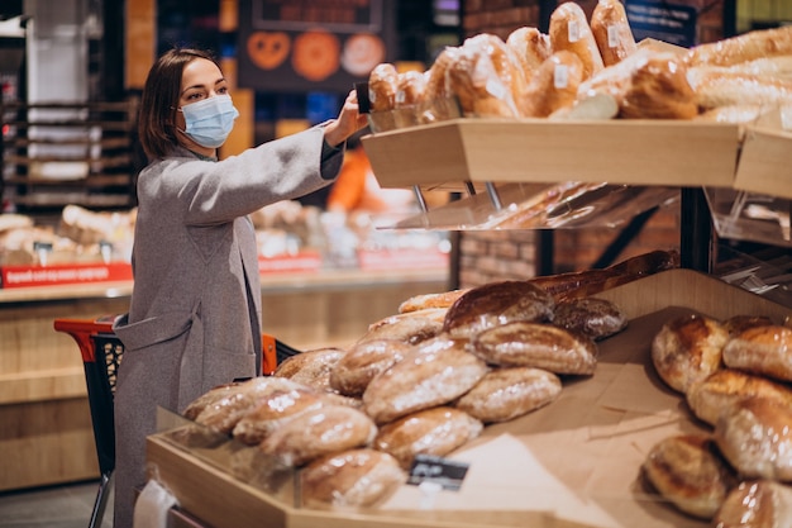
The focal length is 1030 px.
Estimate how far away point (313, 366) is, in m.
2.344
